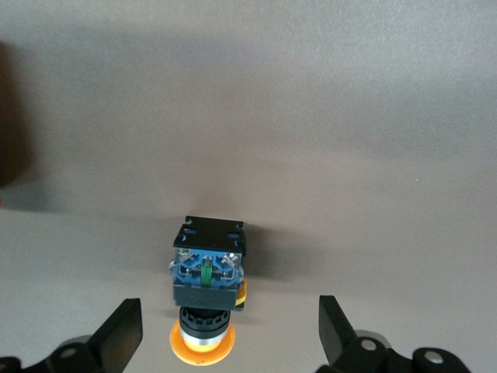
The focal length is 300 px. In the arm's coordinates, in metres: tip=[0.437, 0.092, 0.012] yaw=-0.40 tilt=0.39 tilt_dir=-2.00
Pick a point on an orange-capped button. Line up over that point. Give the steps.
Orange-capped button: at (206, 296)
Going straight down, the gripper lands at: (232, 303)
Gap right in the picture ≈ -0.012 m
Gap up in the picture ≈ 0.011 m
Picture right, in the arm's axes = (cos(yaw), sin(yaw)) = (cos(-0.40), sin(-0.40)) = (0.921, -0.389)
Picture up, in the arm's axes = (-sin(yaw), cos(yaw)) = (0.389, 0.921)
Move = gap right · picture right + gap up · picture up = -0.012 · (0.921, -0.389) + 0.011 · (0.389, 0.921) = (-0.007, 0.015) m
Target = tip + move = (0.437, 0.092) + (-0.007, 0.015) = (0.430, 0.107) m
Length of the move = √((-0.007)² + 0.015²) = 0.017 m
Already lined up (within 0.02 m)? 0.017 < 0.02, so yes
